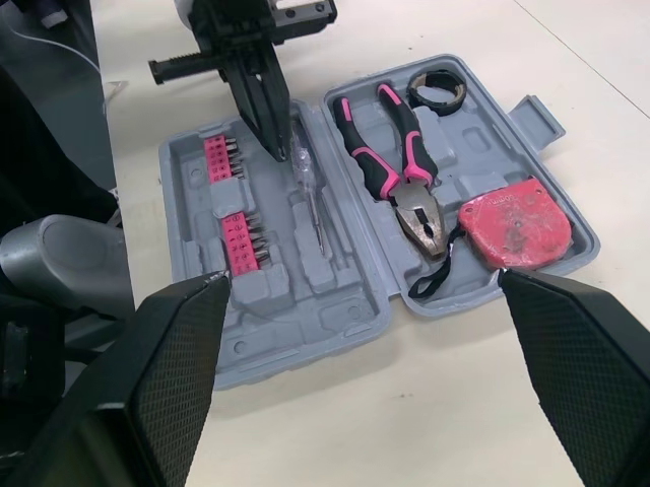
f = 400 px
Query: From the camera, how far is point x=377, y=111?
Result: about 315mm
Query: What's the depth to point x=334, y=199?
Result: about 264mm
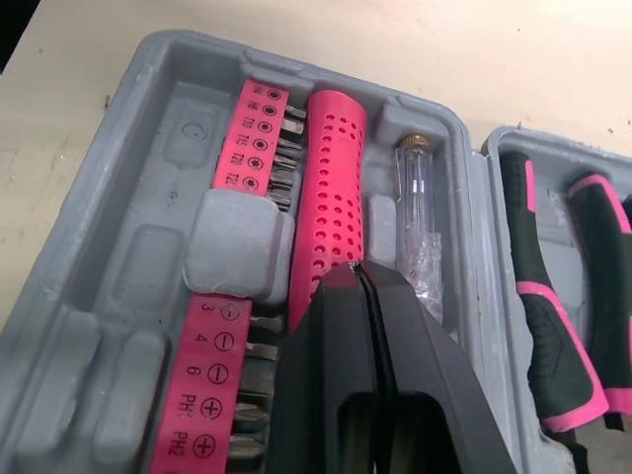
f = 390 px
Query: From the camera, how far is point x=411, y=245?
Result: about 120mm
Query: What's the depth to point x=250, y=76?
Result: about 129mm
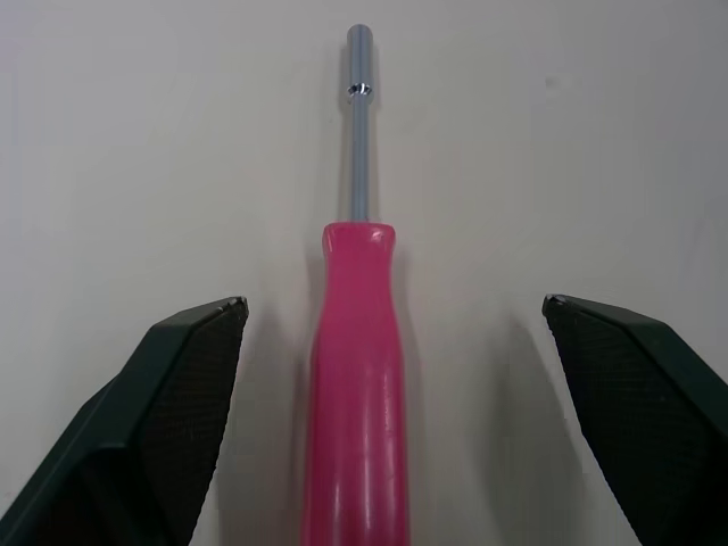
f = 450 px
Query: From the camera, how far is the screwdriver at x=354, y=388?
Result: about 92mm
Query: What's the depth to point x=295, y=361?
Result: about 111mm
